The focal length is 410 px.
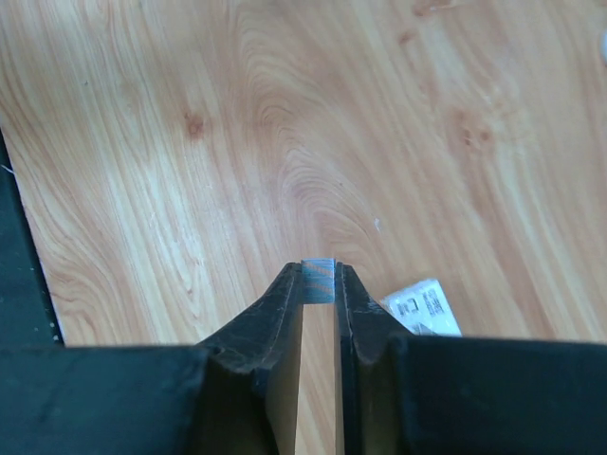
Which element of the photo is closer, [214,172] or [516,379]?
[516,379]

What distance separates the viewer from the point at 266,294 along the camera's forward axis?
0.111 metres

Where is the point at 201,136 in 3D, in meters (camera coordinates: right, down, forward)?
(-0.062, -0.056, 0.251)

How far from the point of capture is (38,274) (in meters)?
0.249

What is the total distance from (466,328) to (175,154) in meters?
0.202

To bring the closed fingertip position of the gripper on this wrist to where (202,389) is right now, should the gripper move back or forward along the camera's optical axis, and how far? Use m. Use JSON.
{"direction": "back", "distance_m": 0.110}

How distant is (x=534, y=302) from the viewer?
0.762 ft

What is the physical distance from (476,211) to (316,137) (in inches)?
4.16

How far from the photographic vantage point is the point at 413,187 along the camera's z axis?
241mm

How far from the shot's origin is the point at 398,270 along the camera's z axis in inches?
9.37

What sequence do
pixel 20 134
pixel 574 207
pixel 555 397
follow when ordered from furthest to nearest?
pixel 20 134, pixel 574 207, pixel 555 397

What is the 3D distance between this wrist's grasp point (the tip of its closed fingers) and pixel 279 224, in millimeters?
97

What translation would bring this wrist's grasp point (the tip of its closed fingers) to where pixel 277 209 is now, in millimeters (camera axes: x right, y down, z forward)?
(-14, -28, 95)

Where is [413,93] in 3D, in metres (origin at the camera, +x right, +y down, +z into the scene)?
(0.068, -0.082, 0.246)

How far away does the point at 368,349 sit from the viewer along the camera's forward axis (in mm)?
73

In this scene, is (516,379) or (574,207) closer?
(516,379)

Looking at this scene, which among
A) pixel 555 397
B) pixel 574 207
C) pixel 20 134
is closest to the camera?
pixel 555 397

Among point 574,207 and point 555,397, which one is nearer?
point 555,397

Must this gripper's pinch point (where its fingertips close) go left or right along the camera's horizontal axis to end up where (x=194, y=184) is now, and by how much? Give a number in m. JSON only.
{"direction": "left", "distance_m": 0.065}

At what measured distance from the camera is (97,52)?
0.850 feet

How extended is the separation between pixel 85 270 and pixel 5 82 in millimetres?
132

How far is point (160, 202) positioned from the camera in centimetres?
24.9

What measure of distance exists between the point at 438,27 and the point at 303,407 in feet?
0.801

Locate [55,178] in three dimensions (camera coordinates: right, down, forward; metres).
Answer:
(-0.152, -0.030, 0.254)

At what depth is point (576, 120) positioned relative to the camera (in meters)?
0.239

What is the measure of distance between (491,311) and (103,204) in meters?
0.240

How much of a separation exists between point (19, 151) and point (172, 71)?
0.107m
